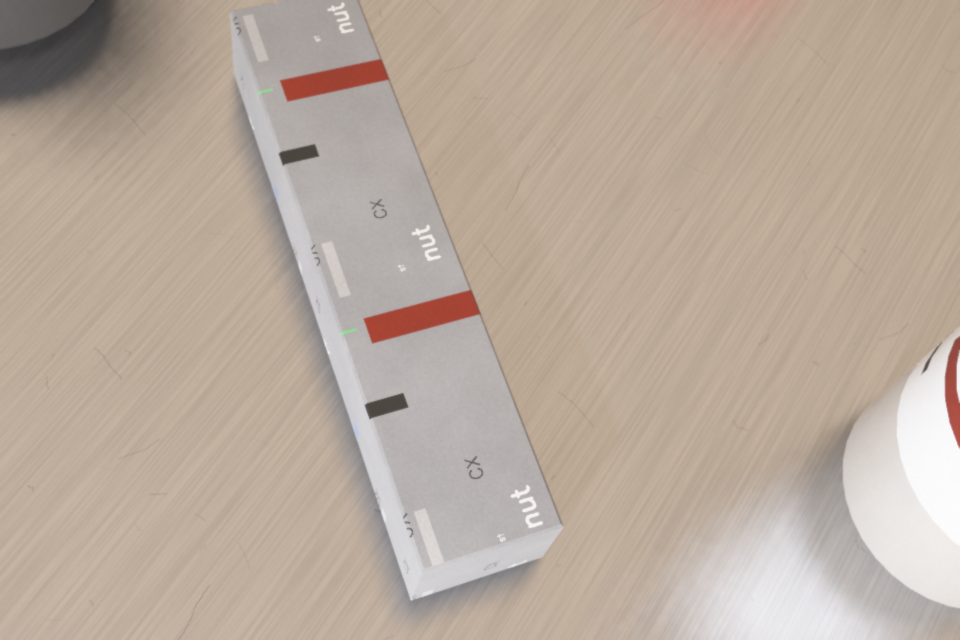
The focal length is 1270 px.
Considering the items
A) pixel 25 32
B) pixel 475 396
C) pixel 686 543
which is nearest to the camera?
pixel 475 396

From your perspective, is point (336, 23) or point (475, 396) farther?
point (336, 23)

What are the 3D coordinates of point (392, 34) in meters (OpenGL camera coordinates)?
(-0.031, 0.101, -0.449)

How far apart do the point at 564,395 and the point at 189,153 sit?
14.7 centimetres

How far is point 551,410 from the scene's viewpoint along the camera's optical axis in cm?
39.6

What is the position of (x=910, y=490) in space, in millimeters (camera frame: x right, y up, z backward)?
(122, -48, -360)

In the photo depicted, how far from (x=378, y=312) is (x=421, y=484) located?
5.3 cm

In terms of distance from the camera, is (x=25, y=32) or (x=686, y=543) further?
(x=25, y=32)

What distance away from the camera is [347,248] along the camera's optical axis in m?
0.371

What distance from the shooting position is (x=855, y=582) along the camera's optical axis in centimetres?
38.6

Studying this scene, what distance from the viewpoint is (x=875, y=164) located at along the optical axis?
0.454m

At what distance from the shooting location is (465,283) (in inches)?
14.64

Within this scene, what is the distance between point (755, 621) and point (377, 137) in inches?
7.29

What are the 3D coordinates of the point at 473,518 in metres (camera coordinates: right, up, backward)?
(-0.002, -0.054, -0.342)

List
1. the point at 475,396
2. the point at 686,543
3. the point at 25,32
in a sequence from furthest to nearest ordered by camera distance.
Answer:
the point at 25,32
the point at 686,543
the point at 475,396

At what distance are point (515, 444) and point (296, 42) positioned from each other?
5.80 inches

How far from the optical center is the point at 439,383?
0.357m

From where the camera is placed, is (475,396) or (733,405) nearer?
(475,396)

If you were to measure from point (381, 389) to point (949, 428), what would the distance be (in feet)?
0.503

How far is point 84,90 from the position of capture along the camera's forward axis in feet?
1.384

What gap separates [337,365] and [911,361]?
7.52 inches

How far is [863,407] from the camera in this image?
41.2cm

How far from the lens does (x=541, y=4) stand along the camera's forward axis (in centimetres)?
46.3
